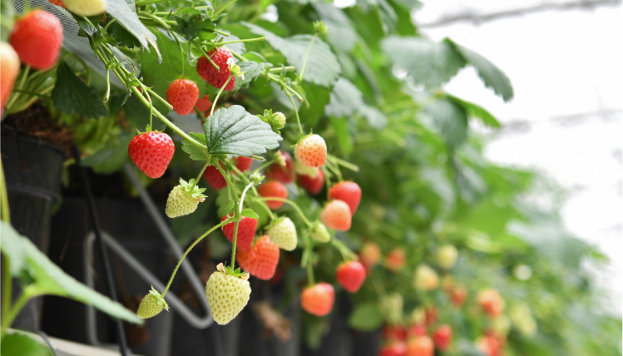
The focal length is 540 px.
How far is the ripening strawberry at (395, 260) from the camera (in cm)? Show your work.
Endpoints: (395, 248), (395, 270)
Physical span ≈ 5.1 cm
Apparent span = 270 - 248 = 22 px
Depth = focal length * physical span / apparent span = 540 * 5.1 / 22 = 125.2 cm
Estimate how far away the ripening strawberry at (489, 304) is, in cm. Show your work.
Endpoints: (482, 290), (500, 314)
Physical span ≈ 7.8 cm
Apparent span = sqrt((500 - 482)^2 + (314 - 290)^2) = 30 px
Depth = focal length * physical span / apparent span = 540 * 7.8 / 30 = 140.4 cm
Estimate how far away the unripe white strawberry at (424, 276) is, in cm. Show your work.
Endpoints: (424, 264), (424, 291)
Physical span ≈ 6.2 cm
Apparent span = 291 - 264 = 27 px
Depth = focal length * physical span / apparent span = 540 * 6.2 / 27 = 124.0 cm
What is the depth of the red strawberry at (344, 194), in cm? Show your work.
Endpoints: (331, 186), (359, 204)
Physical span ≈ 3.6 cm
Apparent span = sqrt((359 - 331)^2 + (204 - 186)^2) = 33 px
Depth = focal length * physical span / apparent span = 540 * 3.6 / 33 = 58.9 cm
